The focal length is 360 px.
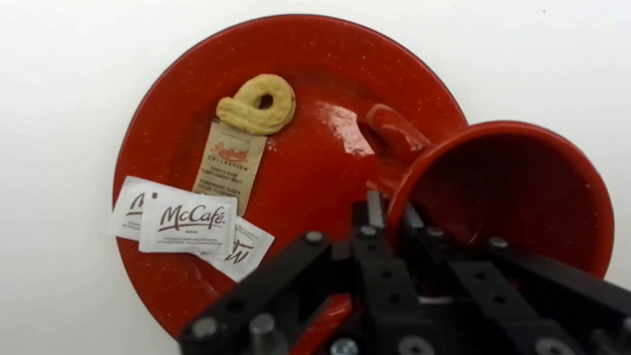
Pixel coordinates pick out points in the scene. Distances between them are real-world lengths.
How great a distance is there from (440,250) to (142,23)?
10.29 inches

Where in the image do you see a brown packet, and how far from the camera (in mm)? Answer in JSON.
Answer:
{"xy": [229, 169], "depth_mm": 266}

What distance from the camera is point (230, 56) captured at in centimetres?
24.8

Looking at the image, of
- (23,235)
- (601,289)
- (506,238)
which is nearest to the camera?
(601,289)

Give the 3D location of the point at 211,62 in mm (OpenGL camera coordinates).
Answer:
(-72, 79, -247)

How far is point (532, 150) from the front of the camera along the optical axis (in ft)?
0.501

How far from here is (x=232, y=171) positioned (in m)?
0.267

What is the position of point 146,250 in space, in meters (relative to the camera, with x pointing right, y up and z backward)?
(-0.116, -0.049, -0.247)

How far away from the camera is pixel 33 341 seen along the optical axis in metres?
0.273

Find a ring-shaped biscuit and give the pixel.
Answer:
(246,113)

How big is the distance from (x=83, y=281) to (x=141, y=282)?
0.056 metres

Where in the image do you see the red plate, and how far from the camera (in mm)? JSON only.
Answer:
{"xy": [296, 45], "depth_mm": 250}

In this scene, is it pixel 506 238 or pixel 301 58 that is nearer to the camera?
pixel 506 238

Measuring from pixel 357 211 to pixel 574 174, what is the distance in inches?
3.42

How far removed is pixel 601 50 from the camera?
0.275 metres

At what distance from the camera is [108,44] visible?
26.6cm

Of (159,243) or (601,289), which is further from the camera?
(159,243)

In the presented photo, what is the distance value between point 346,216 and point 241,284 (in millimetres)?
180

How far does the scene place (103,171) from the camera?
27.0 cm

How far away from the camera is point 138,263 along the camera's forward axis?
0.832ft
